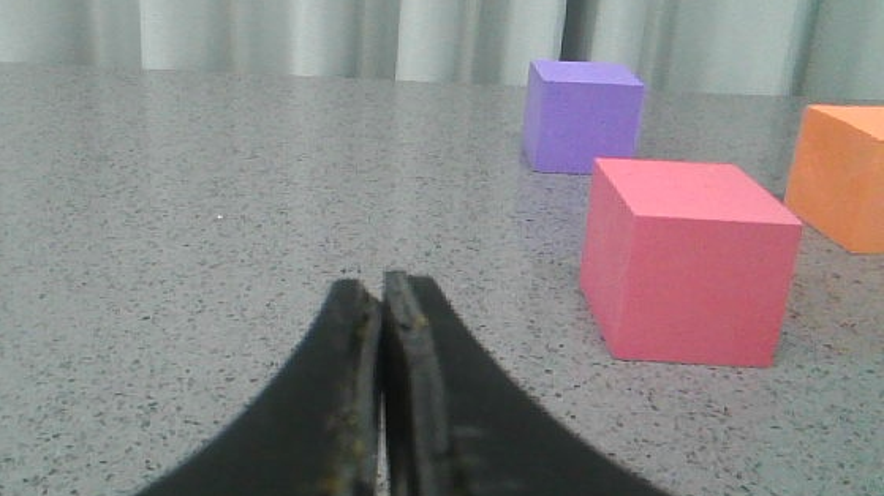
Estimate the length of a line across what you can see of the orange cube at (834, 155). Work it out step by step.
Actual span ≈ 7.2 cm
Opposite edges: (834, 105), (834, 240)
Span in pixels = 240 − 105 = 135 px
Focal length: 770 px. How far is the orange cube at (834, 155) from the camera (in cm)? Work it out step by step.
Depth = focal length × actual span ÷ span in pixels = 770 × 7.2 ÷ 135 = 41.1 cm
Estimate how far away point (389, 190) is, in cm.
45.0
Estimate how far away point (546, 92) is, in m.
0.47
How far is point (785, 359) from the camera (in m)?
0.30
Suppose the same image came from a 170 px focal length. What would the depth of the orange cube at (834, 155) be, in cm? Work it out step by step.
Depth = focal length × actual span ÷ span in pixels = 170 × 7.2 ÷ 135 = 9.1 cm
